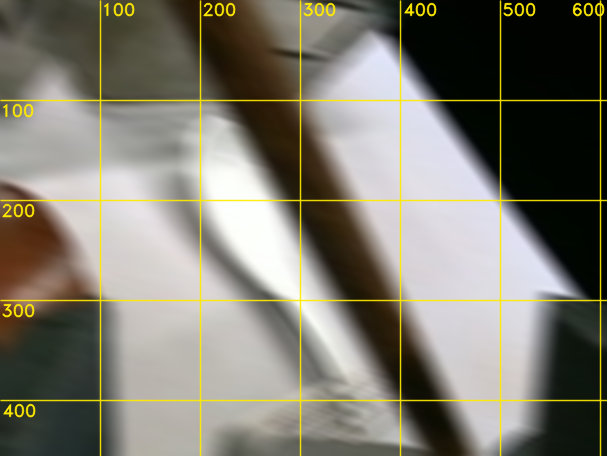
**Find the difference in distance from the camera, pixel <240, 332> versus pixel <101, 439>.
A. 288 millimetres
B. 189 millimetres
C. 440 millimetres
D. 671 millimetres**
B. 189 millimetres

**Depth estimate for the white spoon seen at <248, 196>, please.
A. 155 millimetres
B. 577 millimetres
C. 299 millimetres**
C. 299 millimetres

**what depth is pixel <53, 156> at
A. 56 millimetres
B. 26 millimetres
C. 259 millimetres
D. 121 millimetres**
C. 259 millimetres

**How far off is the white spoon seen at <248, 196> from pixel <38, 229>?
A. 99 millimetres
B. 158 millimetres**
A. 99 millimetres

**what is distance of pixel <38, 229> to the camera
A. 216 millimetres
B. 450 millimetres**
A. 216 millimetres

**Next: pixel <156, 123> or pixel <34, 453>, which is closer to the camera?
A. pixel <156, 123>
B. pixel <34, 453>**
B. pixel <34, 453>

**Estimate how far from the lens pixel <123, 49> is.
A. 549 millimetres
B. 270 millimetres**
B. 270 millimetres

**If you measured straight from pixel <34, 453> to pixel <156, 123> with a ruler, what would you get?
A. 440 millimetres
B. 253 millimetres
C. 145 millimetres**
B. 253 millimetres

